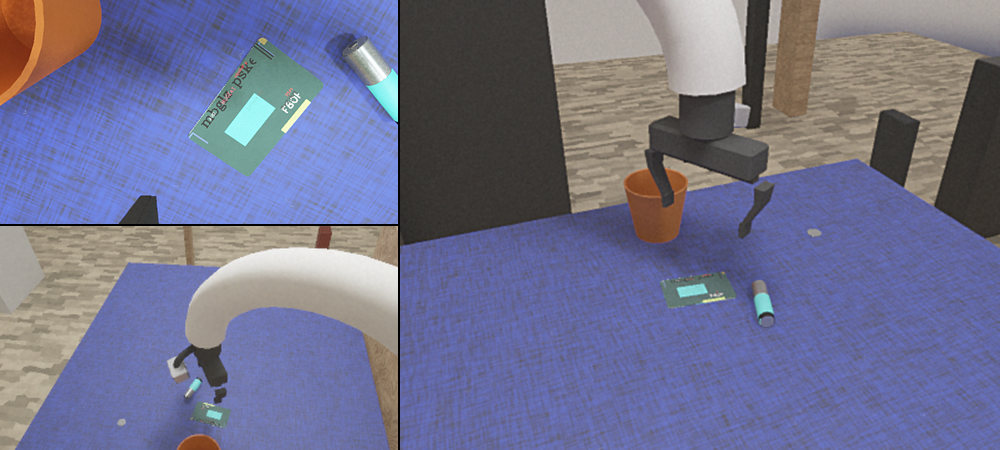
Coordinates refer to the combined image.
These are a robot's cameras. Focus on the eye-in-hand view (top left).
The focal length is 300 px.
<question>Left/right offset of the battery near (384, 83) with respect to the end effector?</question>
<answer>right by 6.6 centimeters</answer>
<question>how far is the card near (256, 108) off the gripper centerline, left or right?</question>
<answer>left by 1.1 centimeters</answer>
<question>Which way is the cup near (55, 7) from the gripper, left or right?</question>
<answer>left</answer>
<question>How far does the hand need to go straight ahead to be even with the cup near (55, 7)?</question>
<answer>roughly 3.5 centimeters</answer>
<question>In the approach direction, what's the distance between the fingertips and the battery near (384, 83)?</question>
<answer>roughly 9.0 centimeters</answer>
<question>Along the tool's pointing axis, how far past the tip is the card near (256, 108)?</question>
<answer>roughly 10.6 centimeters</answer>
